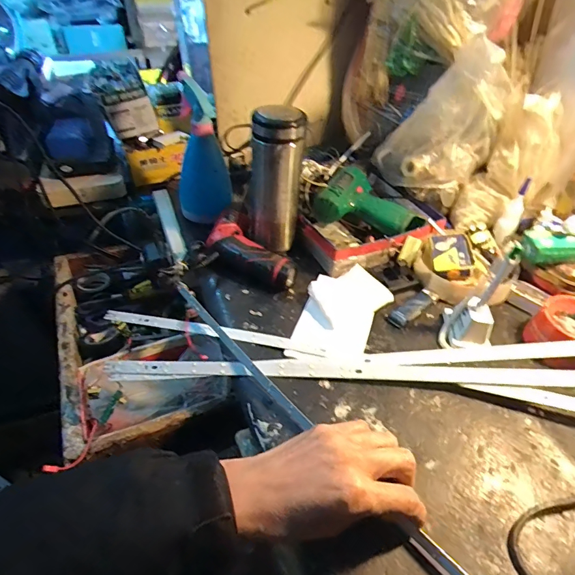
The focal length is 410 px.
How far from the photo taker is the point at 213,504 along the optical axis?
11.23 inches

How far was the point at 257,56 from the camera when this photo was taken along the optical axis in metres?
0.671

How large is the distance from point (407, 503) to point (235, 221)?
1.427ft

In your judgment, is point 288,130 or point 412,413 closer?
point 412,413

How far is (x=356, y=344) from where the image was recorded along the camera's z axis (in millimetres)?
480

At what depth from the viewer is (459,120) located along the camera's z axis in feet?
1.861

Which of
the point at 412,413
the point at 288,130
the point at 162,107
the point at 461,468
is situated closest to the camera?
the point at 461,468

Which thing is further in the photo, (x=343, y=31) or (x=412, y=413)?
(x=343, y=31)

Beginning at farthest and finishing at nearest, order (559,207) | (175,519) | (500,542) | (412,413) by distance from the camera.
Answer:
(559,207), (412,413), (500,542), (175,519)

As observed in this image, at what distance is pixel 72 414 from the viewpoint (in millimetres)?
486

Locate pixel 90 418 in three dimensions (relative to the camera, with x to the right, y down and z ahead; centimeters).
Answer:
(-23.1, 15.3, 47.7)

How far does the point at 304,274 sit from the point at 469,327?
229 mm

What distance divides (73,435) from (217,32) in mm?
580

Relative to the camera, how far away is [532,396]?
0.430 m

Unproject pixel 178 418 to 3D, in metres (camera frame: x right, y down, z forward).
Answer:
(-0.131, 0.157, 0.492)

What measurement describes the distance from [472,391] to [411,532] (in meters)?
0.167

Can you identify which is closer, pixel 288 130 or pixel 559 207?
pixel 288 130

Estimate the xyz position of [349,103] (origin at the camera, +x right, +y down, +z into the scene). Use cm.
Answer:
(11.5, -34.4, 76.3)

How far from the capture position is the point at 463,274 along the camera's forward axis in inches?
20.83

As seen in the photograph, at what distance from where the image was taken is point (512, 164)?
0.570m

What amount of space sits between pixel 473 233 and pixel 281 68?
430mm

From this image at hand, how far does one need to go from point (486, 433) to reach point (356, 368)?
0.141m

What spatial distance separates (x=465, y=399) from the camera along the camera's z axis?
0.435 meters
